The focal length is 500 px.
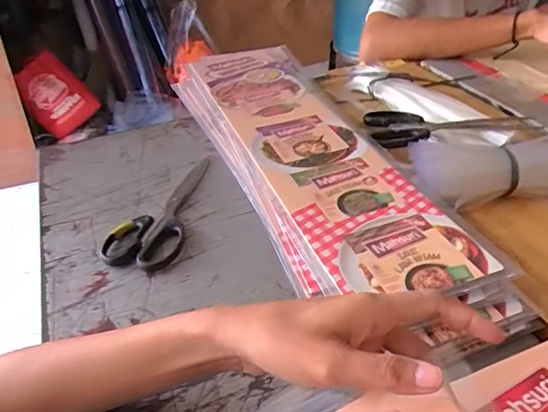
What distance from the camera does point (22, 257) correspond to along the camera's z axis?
2.23 metres

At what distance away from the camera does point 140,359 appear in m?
0.29

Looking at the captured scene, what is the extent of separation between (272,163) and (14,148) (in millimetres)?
1780

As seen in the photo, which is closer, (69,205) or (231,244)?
(231,244)

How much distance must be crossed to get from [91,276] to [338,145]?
11.08 inches

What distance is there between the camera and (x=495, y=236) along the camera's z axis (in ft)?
1.50

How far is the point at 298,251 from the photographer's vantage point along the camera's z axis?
418 mm

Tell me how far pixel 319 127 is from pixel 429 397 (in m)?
0.35

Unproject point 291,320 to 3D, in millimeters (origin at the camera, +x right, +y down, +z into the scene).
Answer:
(9, 61, 266)

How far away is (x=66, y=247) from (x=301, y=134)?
0.900 feet

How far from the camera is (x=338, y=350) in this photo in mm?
250

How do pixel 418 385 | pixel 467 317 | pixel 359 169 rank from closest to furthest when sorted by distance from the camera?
pixel 418 385 → pixel 467 317 → pixel 359 169

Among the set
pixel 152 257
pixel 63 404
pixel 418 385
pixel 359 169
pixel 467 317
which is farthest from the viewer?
pixel 359 169

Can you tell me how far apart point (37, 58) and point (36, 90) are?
5.67 inches

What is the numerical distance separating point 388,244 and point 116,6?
2.50 m

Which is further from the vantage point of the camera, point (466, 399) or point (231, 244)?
point (231, 244)

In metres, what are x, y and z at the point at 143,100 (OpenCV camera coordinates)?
(-0.685, -0.555, 2.630)

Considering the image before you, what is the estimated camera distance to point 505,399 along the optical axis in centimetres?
32.1

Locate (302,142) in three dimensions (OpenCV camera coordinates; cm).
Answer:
(3.2, -7.0, 55.1)

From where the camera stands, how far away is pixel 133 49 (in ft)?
8.83

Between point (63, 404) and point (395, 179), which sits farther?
point (395, 179)

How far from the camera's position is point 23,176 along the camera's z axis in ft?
6.43

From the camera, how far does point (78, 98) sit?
7.513ft
